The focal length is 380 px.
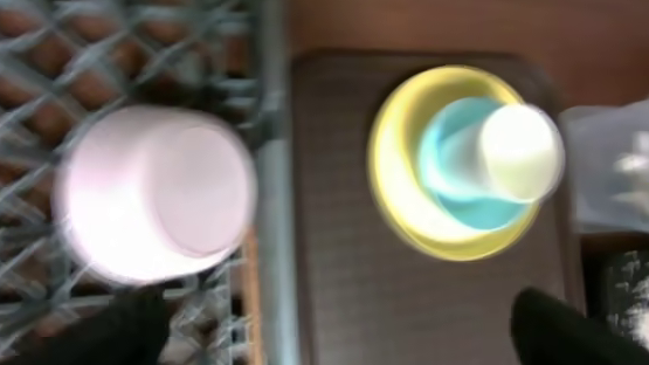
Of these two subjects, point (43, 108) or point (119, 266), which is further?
point (43, 108)

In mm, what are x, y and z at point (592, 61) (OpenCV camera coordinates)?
(314, -142, 428)

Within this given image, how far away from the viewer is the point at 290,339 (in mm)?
238

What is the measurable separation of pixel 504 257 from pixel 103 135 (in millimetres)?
370

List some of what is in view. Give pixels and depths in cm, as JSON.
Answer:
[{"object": "white bowl", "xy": [159, 191], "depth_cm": 21.6}]

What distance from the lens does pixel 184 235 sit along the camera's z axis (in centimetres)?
22.6

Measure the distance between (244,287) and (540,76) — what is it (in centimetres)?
37.6

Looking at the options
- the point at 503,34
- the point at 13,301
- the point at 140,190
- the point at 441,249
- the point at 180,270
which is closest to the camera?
the point at 140,190

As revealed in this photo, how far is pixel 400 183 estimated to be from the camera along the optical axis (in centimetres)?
35.7

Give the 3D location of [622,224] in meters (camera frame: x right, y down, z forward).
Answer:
(0.309, 0.043, 0.381)

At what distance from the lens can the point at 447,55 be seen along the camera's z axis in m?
0.39

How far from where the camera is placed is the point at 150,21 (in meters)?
0.31

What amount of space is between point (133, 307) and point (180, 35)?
0.29 m

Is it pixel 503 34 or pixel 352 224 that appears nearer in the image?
pixel 352 224

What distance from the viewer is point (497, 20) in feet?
1.32

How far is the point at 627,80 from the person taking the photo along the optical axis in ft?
1.44

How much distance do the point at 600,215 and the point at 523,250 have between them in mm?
100

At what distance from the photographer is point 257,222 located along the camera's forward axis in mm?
315
